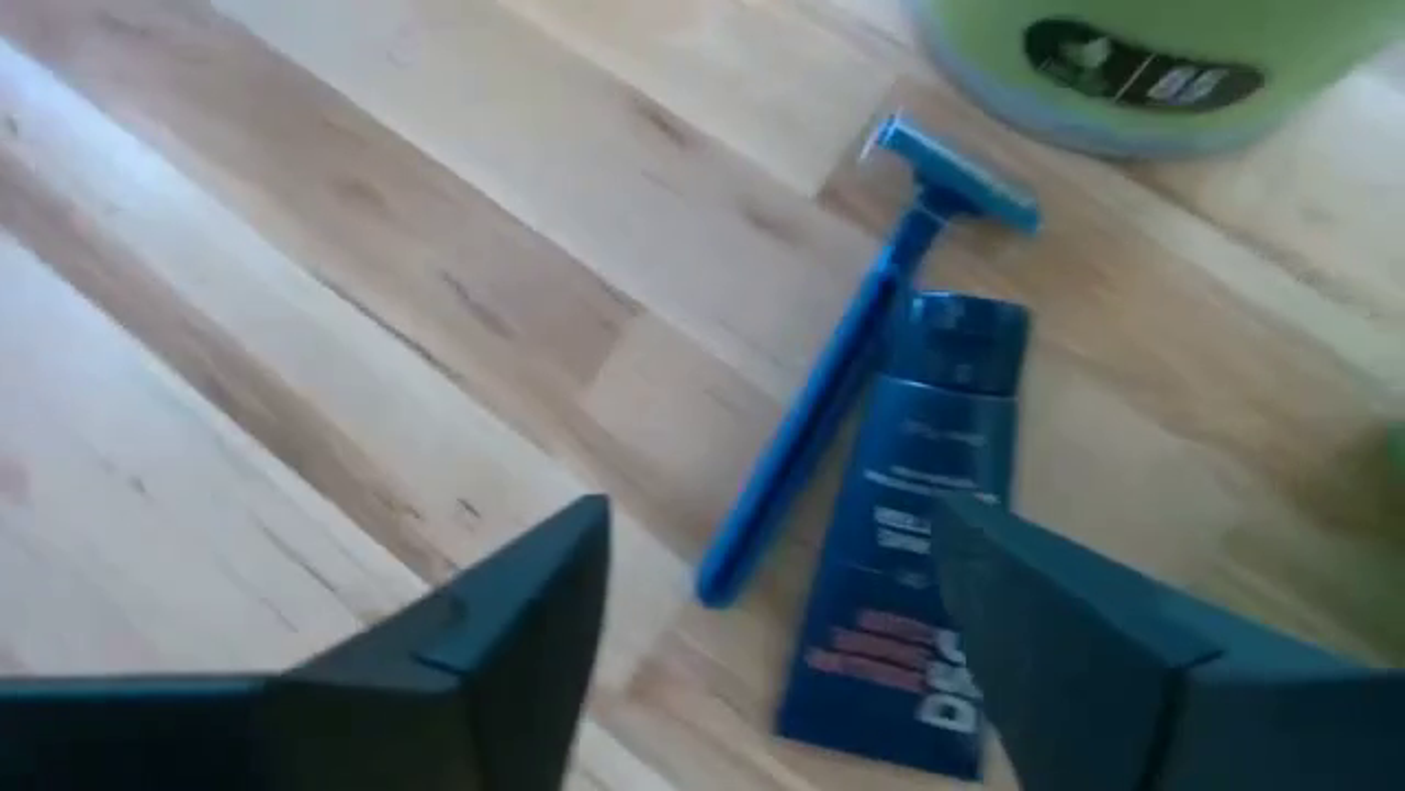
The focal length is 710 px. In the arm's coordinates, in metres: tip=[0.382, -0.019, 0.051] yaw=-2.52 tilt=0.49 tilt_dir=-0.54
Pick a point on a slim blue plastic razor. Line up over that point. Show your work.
Slim blue plastic razor: at (846, 385)
Where the gripper would land: (813, 496)
Gap right in the picture ≈ 0.008 m
Gap up in the picture ≈ 0.025 m
Picture right, in the arm's axes = (cos(yaw), sin(yaw)) = (cos(-2.52), sin(-2.52)) = (-0.813, -0.582)
Picture up, in the arm's axes = (-sin(yaw), cos(yaw)) = (0.582, -0.813)
Move = gap right × picture right + gap up × picture up = 0.008 × (-0.813, -0.582) + 0.025 × (0.582, -0.813) = (0.008, -0.025) m
New position = tip + move = (0.382, -0.019) + (0.008, -0.025) = (0.390, -0.044) m
Distance to move = √(0.008² + (-0.025)²) = 0.026 m
Already lined up (within 0.02 m)? 0.026 ≥ 0.02, so no
